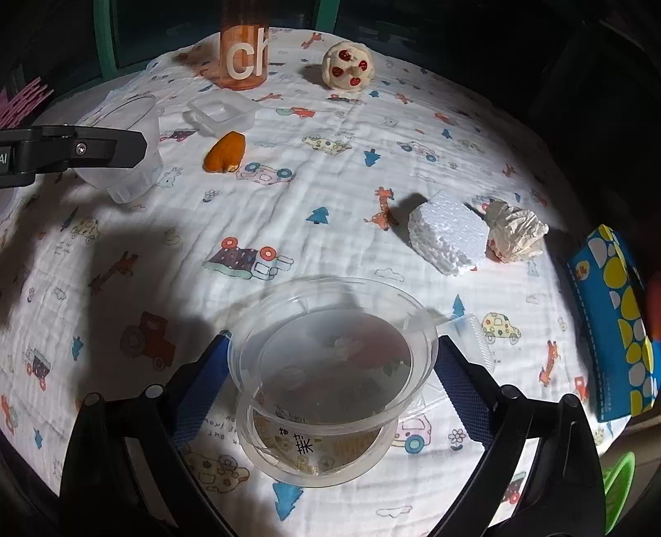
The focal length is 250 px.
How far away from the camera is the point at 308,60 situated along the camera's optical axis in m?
0.39

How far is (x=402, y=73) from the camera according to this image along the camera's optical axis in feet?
1.38

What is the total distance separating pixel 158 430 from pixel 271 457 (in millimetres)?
59

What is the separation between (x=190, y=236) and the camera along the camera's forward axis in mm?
165

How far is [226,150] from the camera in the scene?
0.19 meters

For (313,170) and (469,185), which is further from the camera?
(469,185)

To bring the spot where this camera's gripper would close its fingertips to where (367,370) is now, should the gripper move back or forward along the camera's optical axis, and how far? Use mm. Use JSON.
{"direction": "back", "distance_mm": 23}

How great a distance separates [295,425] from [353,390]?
0.093ft

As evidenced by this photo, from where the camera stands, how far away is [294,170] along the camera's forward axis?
0.701ft

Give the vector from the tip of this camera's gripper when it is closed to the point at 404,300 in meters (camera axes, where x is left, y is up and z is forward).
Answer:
(-0.047, 0.014, 0.036)

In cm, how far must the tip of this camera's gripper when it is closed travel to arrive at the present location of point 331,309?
2.7

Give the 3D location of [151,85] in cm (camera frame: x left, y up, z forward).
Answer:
(34.7, 34.8, 29.8)

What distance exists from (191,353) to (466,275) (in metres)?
0.21

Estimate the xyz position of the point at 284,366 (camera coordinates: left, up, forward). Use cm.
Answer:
(2.3, -4.7, 11.3)

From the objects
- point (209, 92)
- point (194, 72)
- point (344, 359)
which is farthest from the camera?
point (194, 72)

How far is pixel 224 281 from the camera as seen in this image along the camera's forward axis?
6.06 inches

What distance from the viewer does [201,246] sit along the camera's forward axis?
0.535ft

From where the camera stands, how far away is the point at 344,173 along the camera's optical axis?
222 millimetres

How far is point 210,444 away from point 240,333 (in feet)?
0.23

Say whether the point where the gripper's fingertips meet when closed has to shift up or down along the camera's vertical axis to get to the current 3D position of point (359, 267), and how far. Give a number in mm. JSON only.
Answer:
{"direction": "up", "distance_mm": 36}

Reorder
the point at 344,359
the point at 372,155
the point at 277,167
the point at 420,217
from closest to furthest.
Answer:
1. the point at 344,359
2. the point at 420,217
3. the point at 277,167
4. the point at 372,155

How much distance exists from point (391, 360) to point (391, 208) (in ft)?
0.46

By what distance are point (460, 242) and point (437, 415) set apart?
0.12m

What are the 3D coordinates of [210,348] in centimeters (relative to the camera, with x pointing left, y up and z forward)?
(5.1, -3.4, 9.4)

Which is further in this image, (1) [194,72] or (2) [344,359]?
(1) [194,72]

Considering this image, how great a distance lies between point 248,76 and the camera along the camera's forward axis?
274mm

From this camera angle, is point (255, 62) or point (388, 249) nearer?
point (388, 249)
